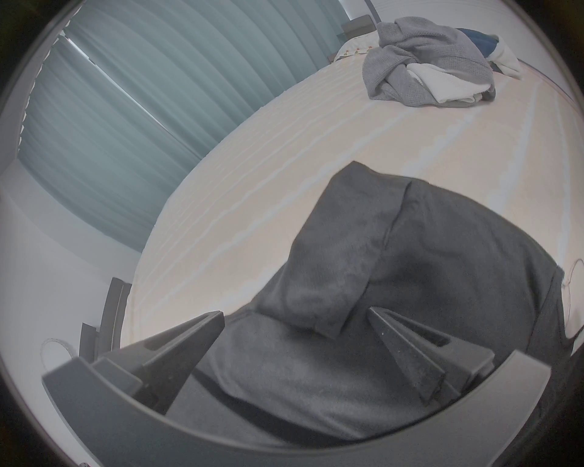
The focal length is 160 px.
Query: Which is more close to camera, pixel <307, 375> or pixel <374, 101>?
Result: pixel <307, 375>
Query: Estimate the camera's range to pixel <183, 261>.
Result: approximately 29cm
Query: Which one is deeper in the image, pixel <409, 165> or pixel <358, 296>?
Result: pixel <409, 165>
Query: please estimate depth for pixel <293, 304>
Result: approximately 11cm
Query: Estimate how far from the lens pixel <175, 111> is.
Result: approximately 82cm
